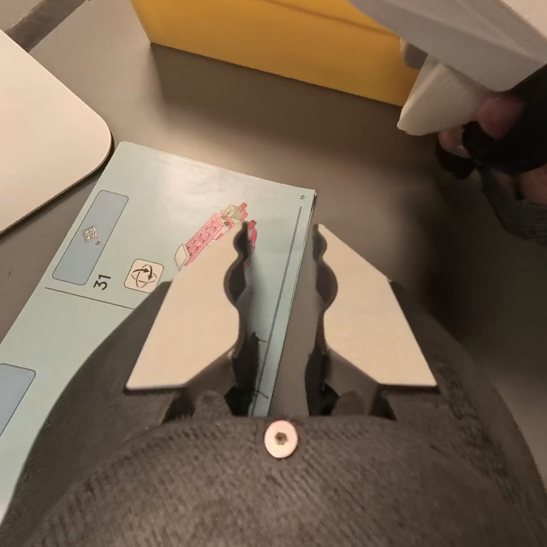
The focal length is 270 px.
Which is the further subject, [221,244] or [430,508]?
[221,244]

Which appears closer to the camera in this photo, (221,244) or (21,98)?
(221,244)

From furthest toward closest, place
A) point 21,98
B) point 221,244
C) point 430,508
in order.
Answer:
point 21,98, point 221,244, point 430,508

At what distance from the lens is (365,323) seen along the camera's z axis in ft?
0.260

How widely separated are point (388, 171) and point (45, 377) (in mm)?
221

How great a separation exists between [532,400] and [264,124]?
8.98 inches

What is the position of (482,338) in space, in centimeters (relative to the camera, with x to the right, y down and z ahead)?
(12.0, 3.7, 15.3)

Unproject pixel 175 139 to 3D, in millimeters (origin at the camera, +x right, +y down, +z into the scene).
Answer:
(-63, -87, 171)

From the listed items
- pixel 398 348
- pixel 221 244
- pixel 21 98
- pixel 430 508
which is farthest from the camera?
pixel 21 98

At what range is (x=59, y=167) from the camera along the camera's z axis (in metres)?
0.155

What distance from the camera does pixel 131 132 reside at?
17.0 centimetres

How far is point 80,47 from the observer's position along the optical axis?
7.26 inches

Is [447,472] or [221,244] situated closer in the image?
[447,472]

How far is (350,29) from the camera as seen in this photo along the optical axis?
0.492ft

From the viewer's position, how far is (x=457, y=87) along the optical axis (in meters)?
0.086

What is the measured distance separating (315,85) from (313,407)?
21.7 centimetres

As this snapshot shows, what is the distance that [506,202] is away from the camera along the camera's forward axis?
0.149 meters

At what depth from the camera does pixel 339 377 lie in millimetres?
73

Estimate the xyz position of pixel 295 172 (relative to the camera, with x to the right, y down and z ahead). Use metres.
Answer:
(0.015, -0.067, 0.173)

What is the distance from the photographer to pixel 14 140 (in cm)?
15.7

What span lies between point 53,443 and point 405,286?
0.525 feet

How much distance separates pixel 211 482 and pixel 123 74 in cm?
23.7
